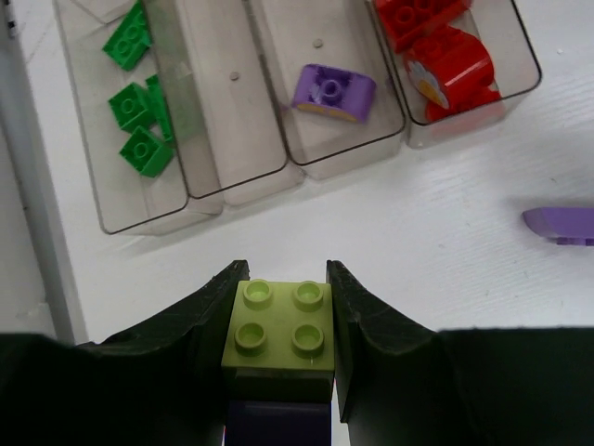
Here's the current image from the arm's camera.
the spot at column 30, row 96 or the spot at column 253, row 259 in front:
spot at column 253, row 259
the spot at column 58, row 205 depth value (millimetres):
359
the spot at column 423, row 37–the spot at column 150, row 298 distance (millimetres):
313
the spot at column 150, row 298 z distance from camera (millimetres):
328
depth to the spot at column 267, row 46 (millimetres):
312
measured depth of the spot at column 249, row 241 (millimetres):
308
